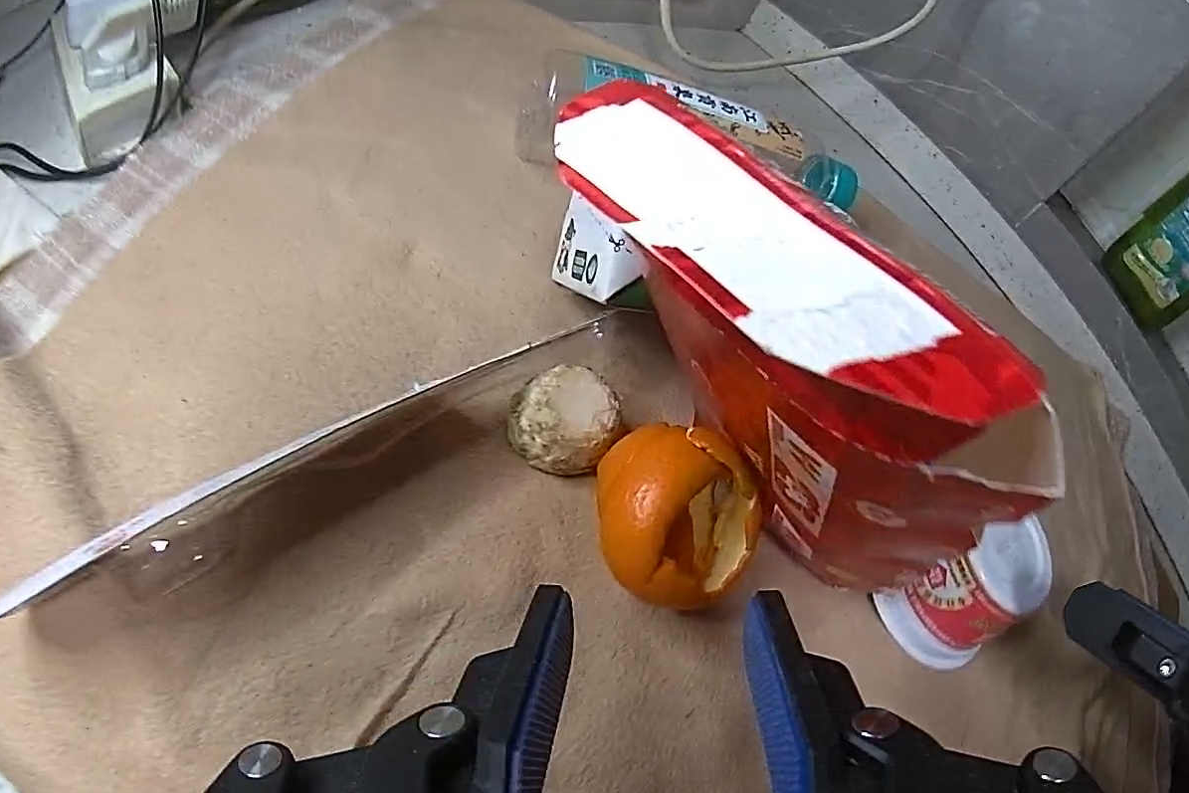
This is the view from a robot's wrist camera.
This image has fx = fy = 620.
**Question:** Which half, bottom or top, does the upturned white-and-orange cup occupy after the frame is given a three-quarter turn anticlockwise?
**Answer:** Bottom

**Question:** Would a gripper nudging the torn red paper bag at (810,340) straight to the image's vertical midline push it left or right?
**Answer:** Left

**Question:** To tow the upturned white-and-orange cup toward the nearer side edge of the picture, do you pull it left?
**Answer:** No

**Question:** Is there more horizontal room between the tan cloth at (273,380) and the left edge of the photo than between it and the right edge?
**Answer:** No

